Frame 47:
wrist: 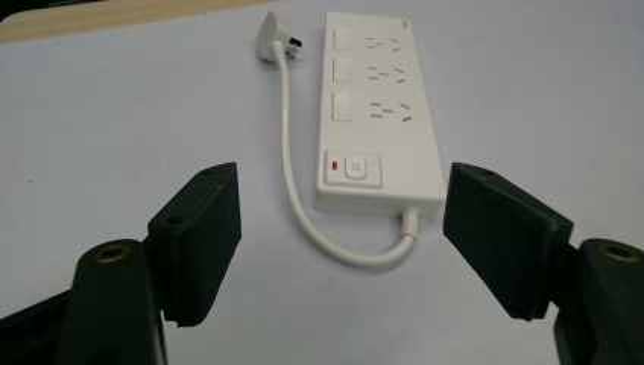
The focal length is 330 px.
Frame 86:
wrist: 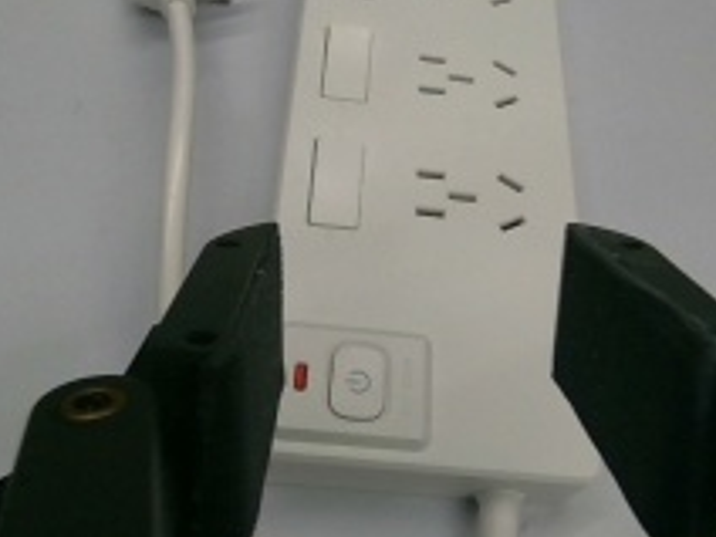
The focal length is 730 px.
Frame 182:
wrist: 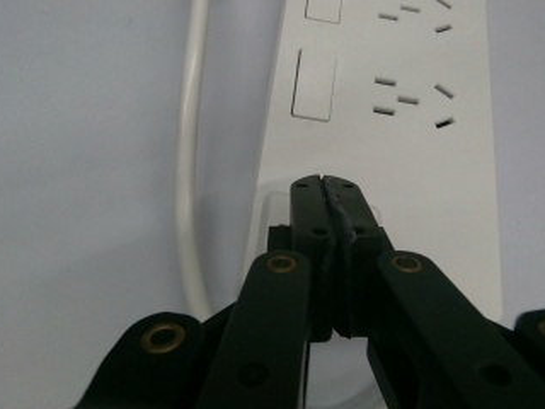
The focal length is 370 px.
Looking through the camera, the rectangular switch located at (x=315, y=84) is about 135 mm away.
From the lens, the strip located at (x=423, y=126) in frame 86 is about 217 mm away.
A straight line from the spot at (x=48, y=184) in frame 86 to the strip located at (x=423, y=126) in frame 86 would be 114 mm long.
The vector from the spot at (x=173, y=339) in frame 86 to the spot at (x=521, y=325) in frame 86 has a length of 126 mm.
